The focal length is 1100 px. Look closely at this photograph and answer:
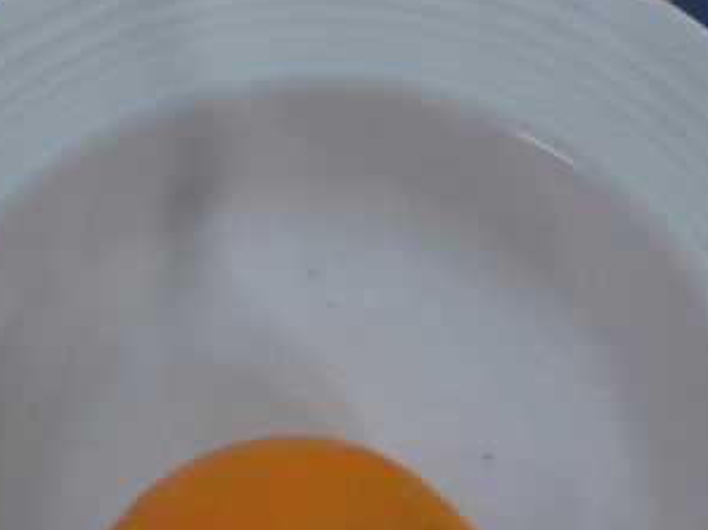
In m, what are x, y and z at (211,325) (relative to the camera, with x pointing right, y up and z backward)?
(-0.027, -0.012, -0.213)

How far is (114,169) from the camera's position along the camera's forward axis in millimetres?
192

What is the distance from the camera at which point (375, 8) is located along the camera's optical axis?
191mm

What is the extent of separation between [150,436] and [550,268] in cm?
8.2

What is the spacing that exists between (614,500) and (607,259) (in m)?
0.048

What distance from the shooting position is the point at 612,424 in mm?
220

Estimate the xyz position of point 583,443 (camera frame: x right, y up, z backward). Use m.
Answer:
(0.043, -0.034, -0.223)

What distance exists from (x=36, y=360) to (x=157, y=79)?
58mm

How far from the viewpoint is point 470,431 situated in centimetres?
22.4

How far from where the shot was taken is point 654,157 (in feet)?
0.658

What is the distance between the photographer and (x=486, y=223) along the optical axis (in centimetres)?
21.1

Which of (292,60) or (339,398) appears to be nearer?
(292,60)

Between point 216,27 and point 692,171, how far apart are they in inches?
3.41

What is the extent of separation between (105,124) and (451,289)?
75 mm

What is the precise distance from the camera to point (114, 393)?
8.22 inches

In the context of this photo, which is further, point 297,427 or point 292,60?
point 297,427

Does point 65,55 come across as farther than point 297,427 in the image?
No

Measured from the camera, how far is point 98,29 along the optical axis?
18.3cm

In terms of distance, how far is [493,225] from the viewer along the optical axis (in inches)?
8.32

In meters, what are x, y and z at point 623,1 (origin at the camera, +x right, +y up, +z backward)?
(0.046, 0.046, -0.195)

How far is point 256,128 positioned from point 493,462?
81 mm
